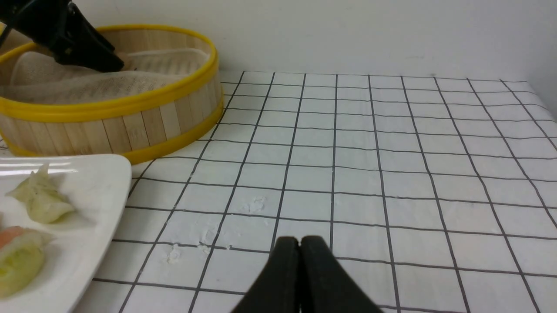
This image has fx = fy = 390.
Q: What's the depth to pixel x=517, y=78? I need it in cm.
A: 55.5cm.
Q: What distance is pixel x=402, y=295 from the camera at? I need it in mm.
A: 268mm.
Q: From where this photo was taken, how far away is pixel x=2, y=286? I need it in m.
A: 0.266m.
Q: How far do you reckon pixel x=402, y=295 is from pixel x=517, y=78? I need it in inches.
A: 16.9in.
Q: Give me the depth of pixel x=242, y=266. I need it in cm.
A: 29.3cm.
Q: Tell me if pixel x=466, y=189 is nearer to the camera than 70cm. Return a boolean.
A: True
